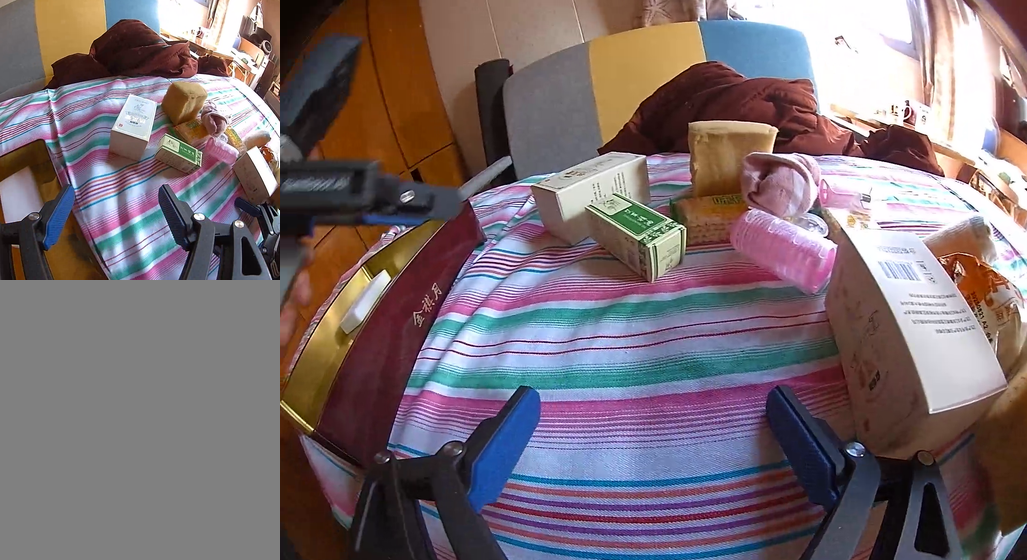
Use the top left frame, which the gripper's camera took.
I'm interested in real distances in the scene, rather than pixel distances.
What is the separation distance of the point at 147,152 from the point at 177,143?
0.052 m

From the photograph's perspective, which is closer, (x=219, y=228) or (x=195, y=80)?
(x=219, y=228)

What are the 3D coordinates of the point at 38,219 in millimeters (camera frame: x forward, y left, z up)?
(60, 54, -44)

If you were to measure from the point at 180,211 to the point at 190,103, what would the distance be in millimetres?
227

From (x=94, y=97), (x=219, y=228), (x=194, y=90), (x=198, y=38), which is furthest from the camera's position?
(x=198, y=38)

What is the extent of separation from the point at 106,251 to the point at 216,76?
0.694m

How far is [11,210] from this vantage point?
116 mm

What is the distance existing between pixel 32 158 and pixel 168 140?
0.200 metres

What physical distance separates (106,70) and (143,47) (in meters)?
0.126

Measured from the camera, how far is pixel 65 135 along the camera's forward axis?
0.782 feet

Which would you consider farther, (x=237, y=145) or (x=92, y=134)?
(x=237, y=145)

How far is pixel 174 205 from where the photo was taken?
8.8cm

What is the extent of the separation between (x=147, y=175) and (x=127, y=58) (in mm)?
308

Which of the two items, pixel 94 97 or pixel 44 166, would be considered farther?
pixel 94 97

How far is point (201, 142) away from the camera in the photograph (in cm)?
28.3

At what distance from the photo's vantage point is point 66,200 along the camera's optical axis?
8.8cm

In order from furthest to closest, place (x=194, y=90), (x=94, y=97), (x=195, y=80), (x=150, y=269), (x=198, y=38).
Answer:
(x=198, y=38) > (x=195, y=80) > (x=94, y=97) > (x=194, y=90) > (x=150, y=269)

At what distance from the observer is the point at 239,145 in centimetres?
28.3

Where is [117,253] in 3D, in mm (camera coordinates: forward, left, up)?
(139, 22, -133)

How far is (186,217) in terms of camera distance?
0.250 feet

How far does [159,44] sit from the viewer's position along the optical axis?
35.9 cm

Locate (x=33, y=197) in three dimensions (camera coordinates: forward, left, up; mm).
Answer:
(135, 123, -68)

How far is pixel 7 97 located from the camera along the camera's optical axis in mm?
557
